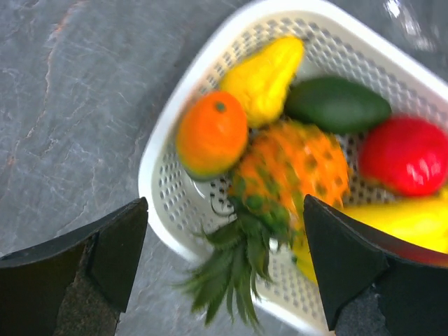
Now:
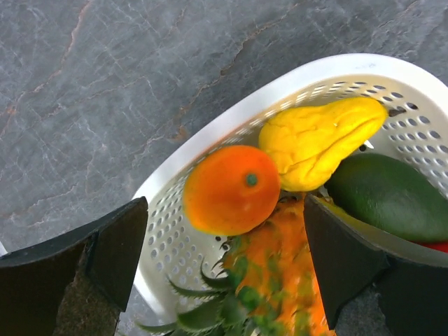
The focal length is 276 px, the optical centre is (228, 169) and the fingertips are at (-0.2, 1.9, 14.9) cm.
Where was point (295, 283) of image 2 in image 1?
[283, 176]
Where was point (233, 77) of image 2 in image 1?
[185, 66]
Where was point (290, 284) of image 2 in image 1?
[280, 178]
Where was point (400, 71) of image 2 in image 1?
[294, 2]
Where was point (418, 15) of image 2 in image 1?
out of view
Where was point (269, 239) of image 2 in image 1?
[254, 159]
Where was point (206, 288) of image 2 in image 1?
[222, 220]
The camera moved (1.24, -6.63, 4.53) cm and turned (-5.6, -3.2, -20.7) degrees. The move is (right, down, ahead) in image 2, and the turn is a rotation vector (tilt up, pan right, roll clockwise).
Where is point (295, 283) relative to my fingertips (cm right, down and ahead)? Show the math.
Same point in image 1: (283, 176)
Lens distortion: small
Without the rotation = (283, 176) rotated by (5.6, 3.2, 20.7) degrees = (298, 172)
Shift in y = 172 - 283 = -111 px
Pixels from centre = 172 - 169 = 3 px
Depth = (focal length * move down - pixels from centre * move ahead) / shift = (276 * (-6.63) - 3 * 4.53) / (-111) = (-1829.88 - 13.59) / (-111) = -1843.47 / (-111) = 16.6 cm
Right of the camera ~ 4.1 cm
Down from the camera ~ 7.0 cm
From the fingertips = (right, down, depth) - fingertips = (4.1, 7.0, 16.6) - (-0.2, 1.9, 14.9) = (4.3, 5.1, 1.7) cm
Is that point where the fingertips would close? no
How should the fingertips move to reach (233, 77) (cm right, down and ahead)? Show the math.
Same point in image 1: (185, 66)
Lens distortion: small
Without the rotation = (185, 66) rotated by (5.6, 3.2, 20.7) degrees = (244, 29)
Shift in y = 29 - 77 = -48 px
Pixels from centre = 29 - 169 = -140 px
Depth = (focal length * move down - pixels from centre * move ahead) / shift = (276 * (-6.63) - (-140) * 4.53) / (-48) = (-1829.88 - (-634.2)) / (-48) = -1195.68 / (-48) = 24.9 cm
Right of the camera = (x - centre x) * depth / focal length = (233 - 228) * 24.9 / 276 = 0.5 cm
Down from the camera = (y - centre y) * depth / focal length = (77 - 169) * 24.9 / 276 = -8.3 cm
From the fingertips = (right, down, depth) - fingertips = (0.5, -8.3, 24.9) - (-0.2, 1.9, 14.9) = (0.7, -10.2, 10.0) cm
Is that point where the fingertips would close? no
